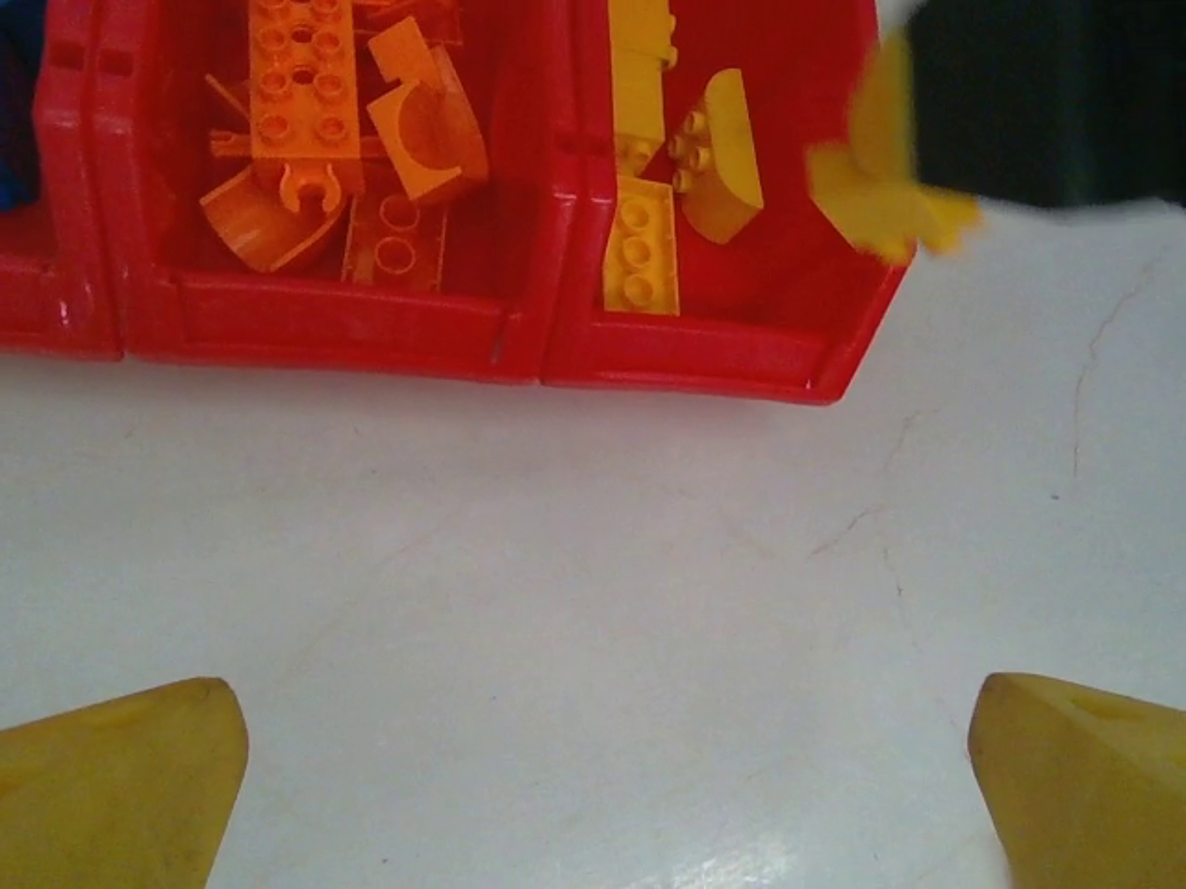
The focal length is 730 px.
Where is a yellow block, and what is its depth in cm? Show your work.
Position in the image: (714, 152)
Opposite edges: (703, 95), (726, 242)
Size in the image = sqrt((726 - 703)**2 + (242 - 95)**2) = 149 px
Real size ~ 5.8 cm
Distance = focal length * real size / size in the image = 730 * 5.8 / 149 = 28.4 cm
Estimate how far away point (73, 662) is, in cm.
20.7
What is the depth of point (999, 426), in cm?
34.8
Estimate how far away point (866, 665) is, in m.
0.29
